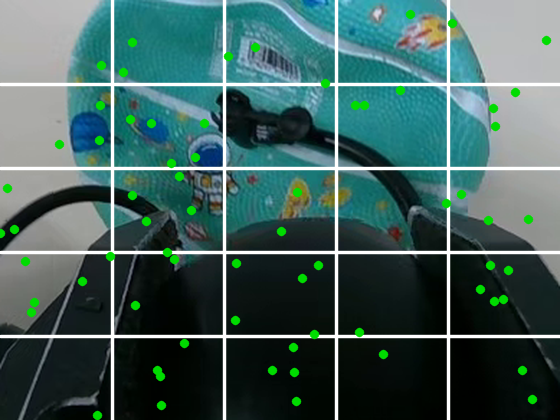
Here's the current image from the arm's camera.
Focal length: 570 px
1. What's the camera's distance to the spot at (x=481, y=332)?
I'd say 2.8 inches.
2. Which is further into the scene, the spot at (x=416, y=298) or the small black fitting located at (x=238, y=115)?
I think the small black fitting located at (x=238, y=115).
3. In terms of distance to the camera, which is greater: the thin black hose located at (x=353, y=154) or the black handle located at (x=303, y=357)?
The thin black hose lies farther out.
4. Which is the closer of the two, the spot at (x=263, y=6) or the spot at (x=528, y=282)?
The spot at (x=528, y=282), it seems.
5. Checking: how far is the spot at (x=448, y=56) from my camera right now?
Depth: 7.4 inches.
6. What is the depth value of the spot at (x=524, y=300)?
The depth is 2.6 inches.
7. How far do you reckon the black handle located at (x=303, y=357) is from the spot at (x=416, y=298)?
They're about 0.8 inches apart.
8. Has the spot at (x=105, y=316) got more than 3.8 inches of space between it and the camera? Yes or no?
No.
